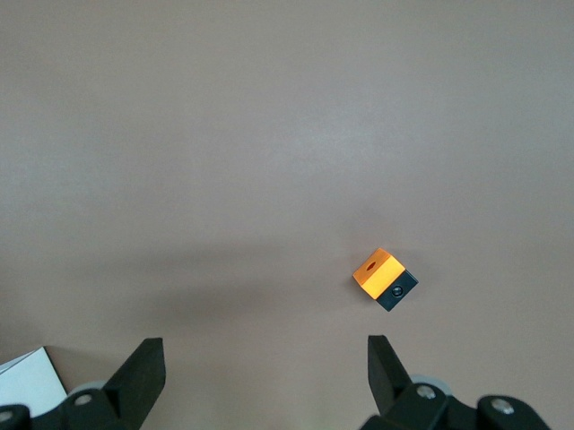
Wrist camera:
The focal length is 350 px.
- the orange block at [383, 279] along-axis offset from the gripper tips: 38.7 cm.
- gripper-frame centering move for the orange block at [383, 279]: 16.6 cm right / 8.7 cm down.
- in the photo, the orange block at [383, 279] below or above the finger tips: Above.
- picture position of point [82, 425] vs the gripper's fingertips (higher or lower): Lower.
